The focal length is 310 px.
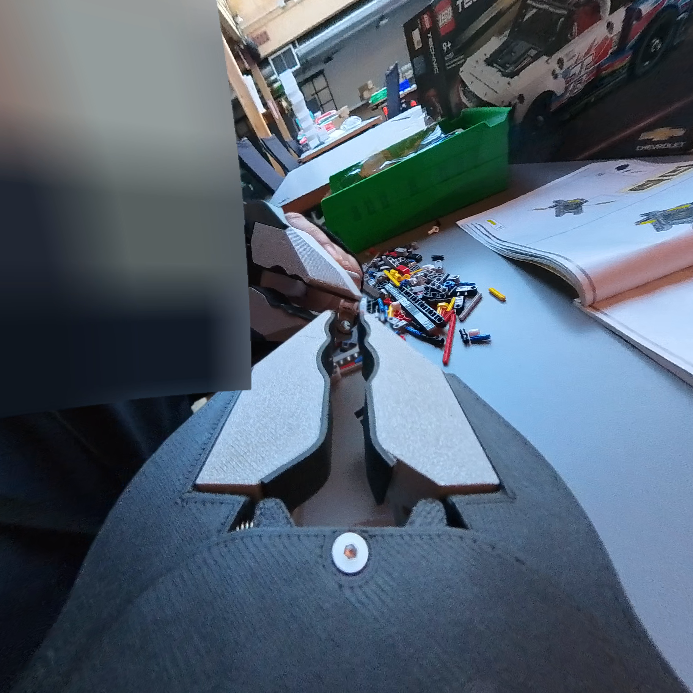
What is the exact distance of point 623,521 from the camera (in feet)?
0.450

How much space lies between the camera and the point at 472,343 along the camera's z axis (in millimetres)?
258

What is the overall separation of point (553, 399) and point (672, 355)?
66mm

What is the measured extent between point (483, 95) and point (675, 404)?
57.6 centimetres

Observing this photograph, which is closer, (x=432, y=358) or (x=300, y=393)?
(x=300, y=393)

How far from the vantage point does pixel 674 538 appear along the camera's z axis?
0.127 meters

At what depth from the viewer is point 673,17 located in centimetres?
28.5

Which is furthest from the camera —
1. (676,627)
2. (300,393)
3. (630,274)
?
(630,274)

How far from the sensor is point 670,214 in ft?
0.762

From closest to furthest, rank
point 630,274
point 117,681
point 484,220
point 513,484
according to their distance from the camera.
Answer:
point 117,681 < point 513,484 < point 630,274 < point 484,220

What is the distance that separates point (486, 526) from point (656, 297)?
0.252 m

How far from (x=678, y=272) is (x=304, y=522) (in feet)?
1.036

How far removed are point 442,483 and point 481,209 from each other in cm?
48.1

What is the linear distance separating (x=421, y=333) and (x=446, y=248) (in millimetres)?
175

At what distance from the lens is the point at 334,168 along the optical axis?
0.907 meters

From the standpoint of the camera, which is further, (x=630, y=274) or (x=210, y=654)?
(x=630, y=274)

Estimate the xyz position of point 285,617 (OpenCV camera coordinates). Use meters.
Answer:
(-0.008, 0.038, 0.044)

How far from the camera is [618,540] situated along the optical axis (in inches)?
5.25

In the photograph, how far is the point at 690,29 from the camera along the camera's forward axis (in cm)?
28.0

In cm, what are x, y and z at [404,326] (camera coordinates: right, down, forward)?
(6.0, -2.1, 30.5)

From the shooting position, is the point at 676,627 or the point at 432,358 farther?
the point at 432,358

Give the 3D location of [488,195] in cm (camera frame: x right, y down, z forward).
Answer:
(22.1, -23.5, 46.6)

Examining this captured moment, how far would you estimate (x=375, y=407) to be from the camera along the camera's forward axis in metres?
0.083
